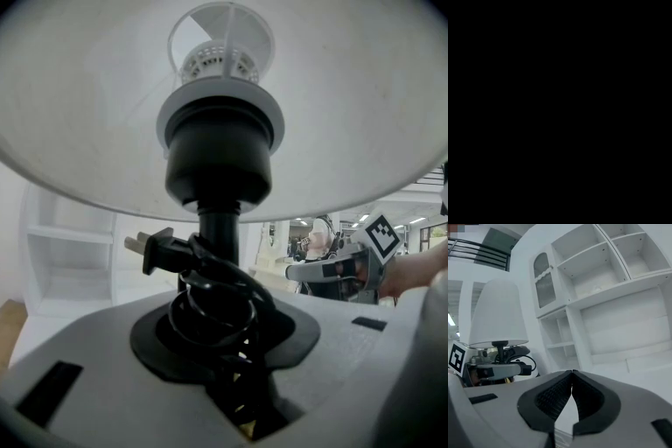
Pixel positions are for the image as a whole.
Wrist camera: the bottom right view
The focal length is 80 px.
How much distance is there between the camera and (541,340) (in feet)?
3.573

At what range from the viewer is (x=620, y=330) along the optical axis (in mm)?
550

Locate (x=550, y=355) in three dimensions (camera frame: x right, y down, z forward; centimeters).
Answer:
(-7.7, 16.0, 70.4)

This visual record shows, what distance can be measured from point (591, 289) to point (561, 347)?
0.605m

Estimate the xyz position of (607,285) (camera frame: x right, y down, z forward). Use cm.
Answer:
(36.6, -39.9, 53.0)

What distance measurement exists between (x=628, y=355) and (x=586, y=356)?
33.8 cm

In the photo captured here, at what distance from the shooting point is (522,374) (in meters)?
0.197

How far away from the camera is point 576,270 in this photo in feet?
1.844

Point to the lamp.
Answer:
(498,313)

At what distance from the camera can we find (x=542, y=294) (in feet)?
1.999

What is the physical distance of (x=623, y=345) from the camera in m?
0.551

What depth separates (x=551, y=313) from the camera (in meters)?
0.598

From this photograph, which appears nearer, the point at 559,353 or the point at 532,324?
the point at 559,353

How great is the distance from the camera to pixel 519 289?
1.291 metres

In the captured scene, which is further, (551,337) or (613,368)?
(551,337)

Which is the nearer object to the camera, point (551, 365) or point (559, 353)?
point (551, 365)

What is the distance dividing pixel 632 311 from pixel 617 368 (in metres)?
0.435

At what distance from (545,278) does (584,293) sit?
1.153ft
